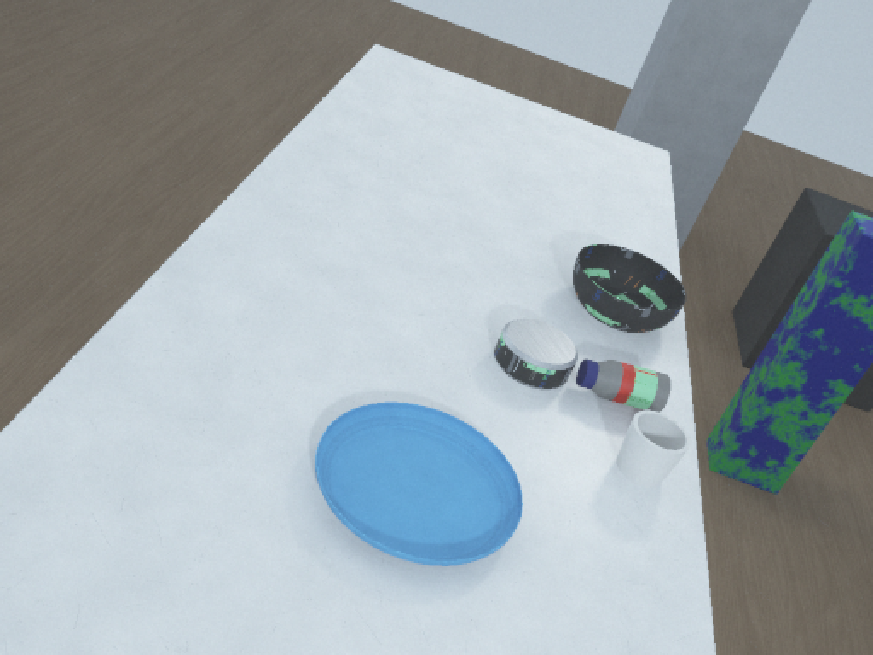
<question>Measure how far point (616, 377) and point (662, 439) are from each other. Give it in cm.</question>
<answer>8.4</answer>
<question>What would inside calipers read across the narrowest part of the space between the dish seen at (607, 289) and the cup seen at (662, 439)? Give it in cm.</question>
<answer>19.6</answer>
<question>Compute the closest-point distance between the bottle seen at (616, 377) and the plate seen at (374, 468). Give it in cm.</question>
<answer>16.4</answer>
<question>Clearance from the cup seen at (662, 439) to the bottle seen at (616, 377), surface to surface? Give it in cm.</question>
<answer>5.8</answer>
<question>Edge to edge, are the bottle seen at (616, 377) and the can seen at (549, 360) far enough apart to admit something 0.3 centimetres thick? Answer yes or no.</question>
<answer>yes</answer>
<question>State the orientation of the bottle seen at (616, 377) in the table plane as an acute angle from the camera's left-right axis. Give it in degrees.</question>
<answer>1</answer>
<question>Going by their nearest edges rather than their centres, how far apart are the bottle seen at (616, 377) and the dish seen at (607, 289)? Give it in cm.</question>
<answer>9.8</answer>
